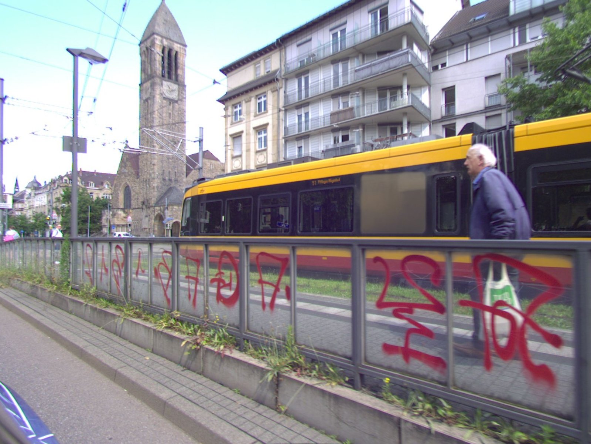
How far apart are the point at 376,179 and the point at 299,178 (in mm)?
2618

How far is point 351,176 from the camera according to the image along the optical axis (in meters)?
9.48

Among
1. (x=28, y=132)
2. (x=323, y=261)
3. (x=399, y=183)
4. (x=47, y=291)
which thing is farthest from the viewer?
(x=28, y=132)

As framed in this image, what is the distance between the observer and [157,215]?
244 ft

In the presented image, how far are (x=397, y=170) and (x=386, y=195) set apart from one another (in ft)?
2.07

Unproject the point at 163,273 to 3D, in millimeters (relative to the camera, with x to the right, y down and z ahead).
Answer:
(-4465, 1706, 12656)

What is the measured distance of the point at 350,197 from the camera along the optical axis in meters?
12.3

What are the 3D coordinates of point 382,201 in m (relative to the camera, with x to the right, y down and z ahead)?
(2.13, -0.48, 8.86)

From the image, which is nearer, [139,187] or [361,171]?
[361,171]

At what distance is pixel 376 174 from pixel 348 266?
96.3 inches

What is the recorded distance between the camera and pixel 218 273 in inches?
485

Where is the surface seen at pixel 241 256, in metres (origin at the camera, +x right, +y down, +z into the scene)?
(-1.83, 1.12, 12.51)

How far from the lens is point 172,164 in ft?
257

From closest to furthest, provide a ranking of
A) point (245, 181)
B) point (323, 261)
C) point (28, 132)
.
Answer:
point (323, 261) → point (245, 181) → point (28, 132)

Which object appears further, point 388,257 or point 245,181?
point 245,181

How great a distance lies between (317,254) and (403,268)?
259 centimetres

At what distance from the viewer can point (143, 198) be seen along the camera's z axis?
78.4 m

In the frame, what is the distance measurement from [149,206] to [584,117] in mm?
78816

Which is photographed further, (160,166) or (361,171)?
(160,166)

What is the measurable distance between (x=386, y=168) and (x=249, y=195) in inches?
211

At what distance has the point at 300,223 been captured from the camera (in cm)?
1068

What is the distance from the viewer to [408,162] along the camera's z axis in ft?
27.5

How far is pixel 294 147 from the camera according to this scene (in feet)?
108
